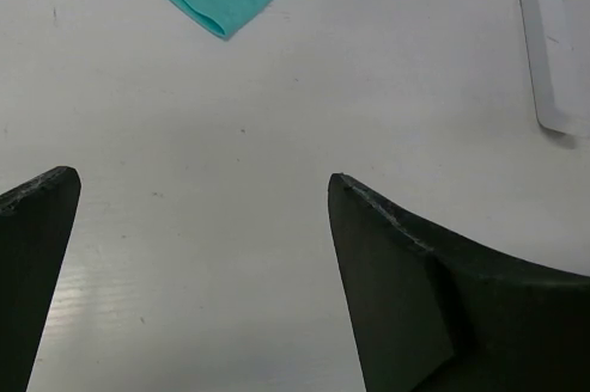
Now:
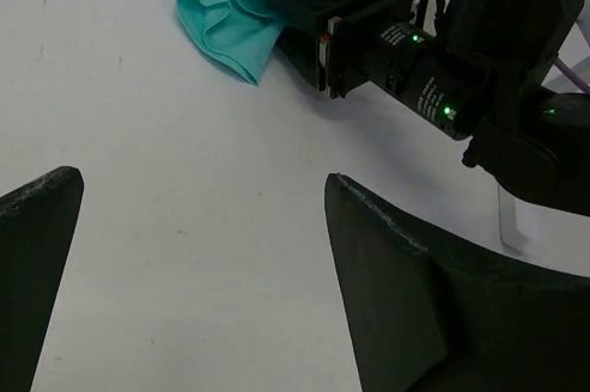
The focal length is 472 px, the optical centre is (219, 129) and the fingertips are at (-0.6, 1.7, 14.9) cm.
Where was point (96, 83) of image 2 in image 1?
[33, 47]
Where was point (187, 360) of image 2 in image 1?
[184, 335]
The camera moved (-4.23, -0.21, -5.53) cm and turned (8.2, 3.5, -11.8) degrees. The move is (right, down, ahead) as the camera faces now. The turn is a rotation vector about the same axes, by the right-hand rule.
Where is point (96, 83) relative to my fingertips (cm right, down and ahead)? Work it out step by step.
In image 1: (33, 47)
Lens distortion: small
Without the rotation = (33, 47) rotated by (-8.2, -3.5, 11.8) degrees = (17, 74)
Shift in x = 17 - 96 = -79 px
Pixels from centre = 17 - 219 = -202 px
Depth = (focal length * move right - pixels from centre * move ahead) / shift = (472 * (-4.23) - (-202) * (-5.53)) / (-79) = (-1996.56 - 1117.06) / (-79) = -3113.62 / (-79) = 39.4 cm
Right of the camera = (x - centre x) * depth / focal length = (96 - 219) * 39.4 / 472 = -10.3 cm
Down from the camera = (y - centre y) * depth / focal length = (83 - 129) * 39.4 / 472 = -3.8 cm
Offset = (right, down, depth) - fingertips = (-10.3, -3.8, 39.4) - (-0.6, 1.7, 14.9) = (-9.7, -5.5, 24.5) cm
Between the fingers? no
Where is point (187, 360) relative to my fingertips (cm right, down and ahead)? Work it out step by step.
In image 1: (184, 335)
Lens distortion: small
Without the rotation = (184, 335) rotated by (-8.2, -3.5, 11.8) degrees = (99, 407)
Shift in x = 99 - 187 = -88 px
Pixels from centre = 99 - 219 = -120 px
Depth = (focal length * move right - pixels from centre * move ahead) / shift = (472 * (-4.23) - (-120) * (-5.53)) / (-88) = (-1996.56 - 663.6) / (-88) = -2660.16 / (-88) = 30.2 cm
Right of the camera = (x - centre x) * depth / focal length = (187 - 219) * 30.2 / 472 = -2.0 cm
Down from the camera = (y - centre y) * depth / focal length = (360 - 129) * 30.2 / 472 = 14.8 cm
Offset = (right, down, depth) - fingertips = (-2.0, 14.8, 30.2) - (-0.6, 1.7, 14.9) = (-1.4, 13.1, 15.3) cm
Between the fingers? no
